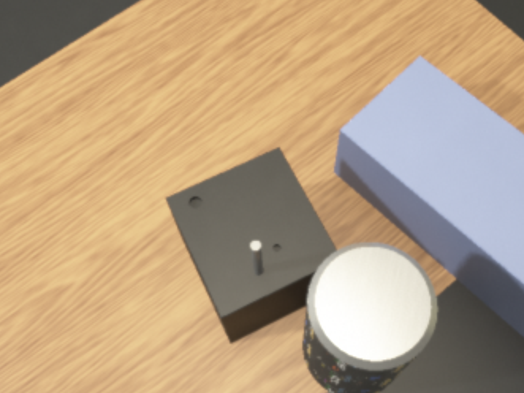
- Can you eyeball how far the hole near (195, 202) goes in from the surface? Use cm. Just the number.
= 0.4
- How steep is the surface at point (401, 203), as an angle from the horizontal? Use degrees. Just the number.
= 90
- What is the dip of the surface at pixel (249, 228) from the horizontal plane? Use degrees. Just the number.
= 0
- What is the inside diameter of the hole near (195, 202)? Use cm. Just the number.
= 0.8
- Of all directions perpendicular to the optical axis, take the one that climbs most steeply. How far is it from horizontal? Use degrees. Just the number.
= 23
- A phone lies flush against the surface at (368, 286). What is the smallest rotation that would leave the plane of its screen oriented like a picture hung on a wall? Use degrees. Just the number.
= 90
